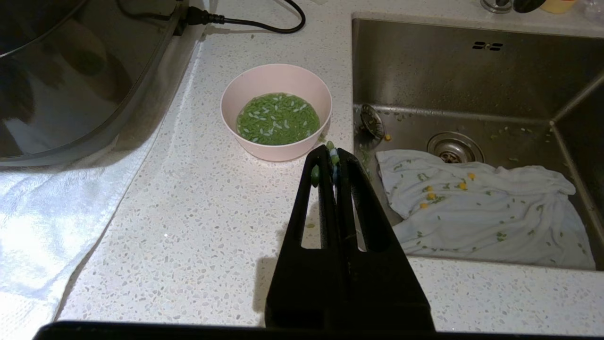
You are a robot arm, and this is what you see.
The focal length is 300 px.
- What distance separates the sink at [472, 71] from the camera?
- 580 millimeters
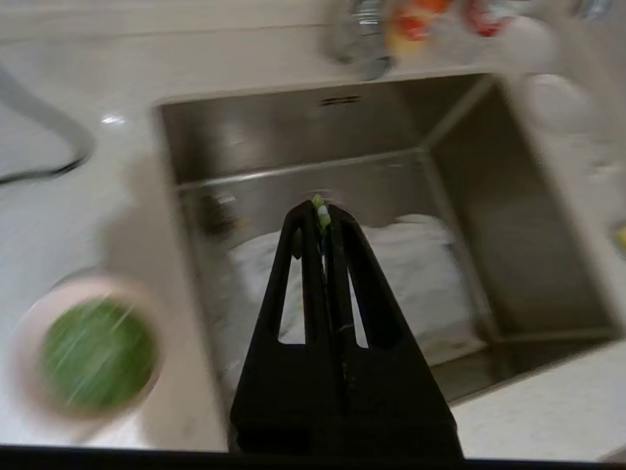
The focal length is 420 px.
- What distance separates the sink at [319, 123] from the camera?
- 636 millimeters
